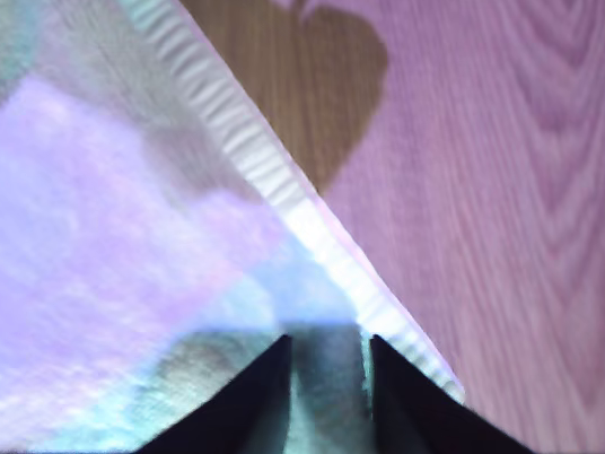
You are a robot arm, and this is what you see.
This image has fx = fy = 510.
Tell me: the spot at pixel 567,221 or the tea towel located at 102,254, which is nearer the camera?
The tea towel located at 102,254
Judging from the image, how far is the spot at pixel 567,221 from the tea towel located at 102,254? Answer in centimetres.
16.2cm
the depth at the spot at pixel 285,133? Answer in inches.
6.7in
